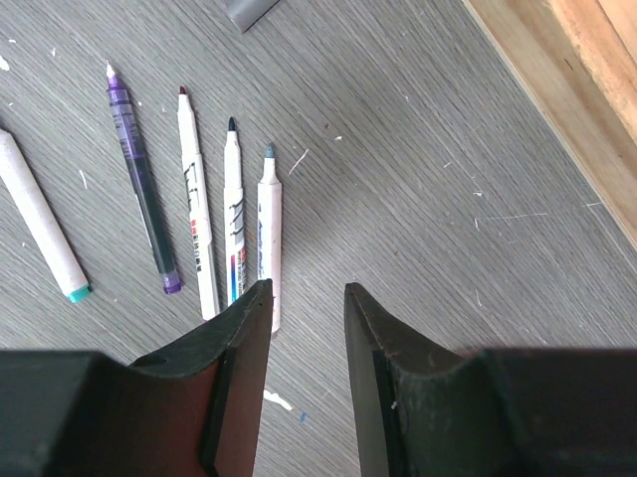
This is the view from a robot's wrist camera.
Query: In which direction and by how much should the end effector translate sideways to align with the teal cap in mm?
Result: 128 mm left.
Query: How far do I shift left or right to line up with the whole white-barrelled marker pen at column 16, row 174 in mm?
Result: 149 mm left.
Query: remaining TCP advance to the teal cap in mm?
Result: 33 mm.
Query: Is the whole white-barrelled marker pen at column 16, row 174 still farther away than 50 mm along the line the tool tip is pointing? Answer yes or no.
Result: Yes.
